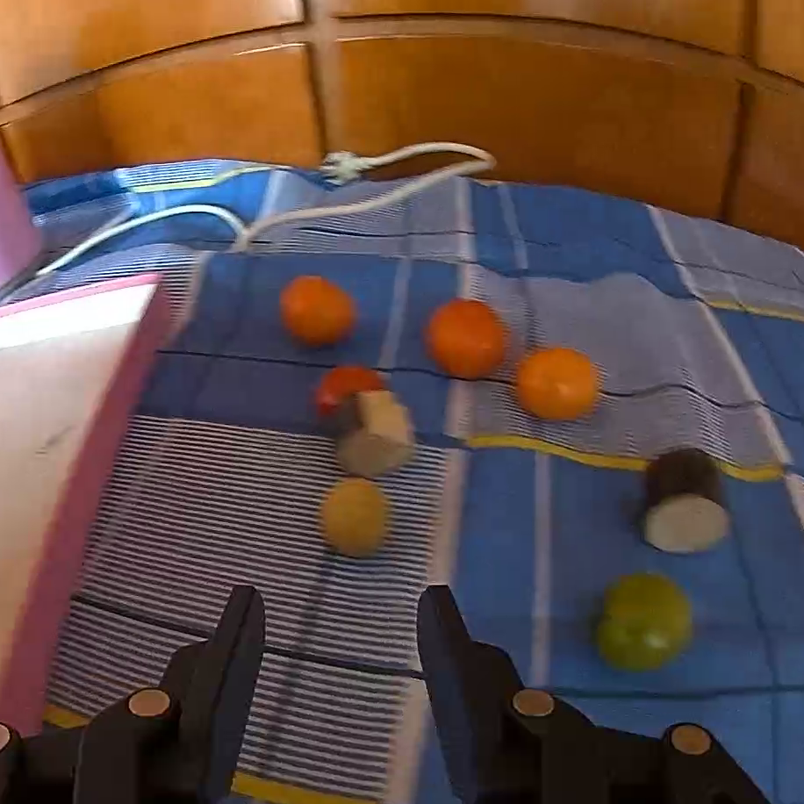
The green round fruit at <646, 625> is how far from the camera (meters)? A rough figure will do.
About 0.14 m.
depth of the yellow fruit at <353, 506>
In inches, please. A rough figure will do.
About 7 in.
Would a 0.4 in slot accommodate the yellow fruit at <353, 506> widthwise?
Nope.
